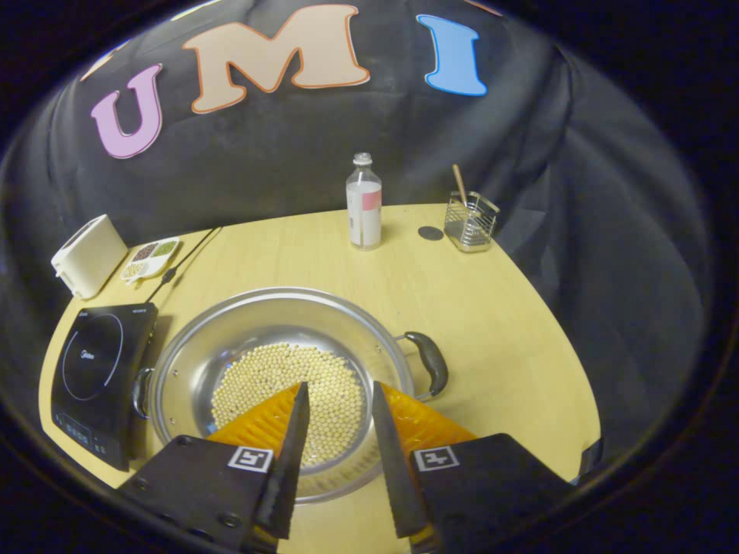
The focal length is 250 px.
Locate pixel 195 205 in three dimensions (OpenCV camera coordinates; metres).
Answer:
(-0.413, -0.204, 0.463)

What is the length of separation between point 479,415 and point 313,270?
0.352 m

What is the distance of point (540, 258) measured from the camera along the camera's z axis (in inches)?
28.28

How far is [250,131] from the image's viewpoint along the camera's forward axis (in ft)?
1.216

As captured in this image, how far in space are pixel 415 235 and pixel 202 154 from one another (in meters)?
0.503

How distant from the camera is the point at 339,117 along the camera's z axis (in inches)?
15.25

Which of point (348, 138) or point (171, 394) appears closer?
point (171, 394)

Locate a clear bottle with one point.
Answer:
(363, 201)

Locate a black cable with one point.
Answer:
(179, 261)

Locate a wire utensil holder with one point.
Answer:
(470,219)

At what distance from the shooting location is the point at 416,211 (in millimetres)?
563

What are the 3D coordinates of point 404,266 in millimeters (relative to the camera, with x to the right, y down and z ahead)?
(60, -20, 419)

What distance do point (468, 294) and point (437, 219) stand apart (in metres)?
0.244

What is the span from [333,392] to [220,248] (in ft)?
1.364

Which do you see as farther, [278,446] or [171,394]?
[171,394]

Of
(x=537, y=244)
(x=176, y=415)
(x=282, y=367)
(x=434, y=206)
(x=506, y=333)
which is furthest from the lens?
(x=537, y=244)

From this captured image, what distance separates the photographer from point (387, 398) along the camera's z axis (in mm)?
117

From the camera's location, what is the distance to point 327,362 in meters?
0.283

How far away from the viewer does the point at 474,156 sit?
49.6 cm

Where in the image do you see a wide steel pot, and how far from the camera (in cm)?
(187,362), 21.6 cm

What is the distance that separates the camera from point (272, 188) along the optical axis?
0.488 metres

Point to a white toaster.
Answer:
(88, 255)

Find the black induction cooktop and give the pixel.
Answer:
(98, 369)
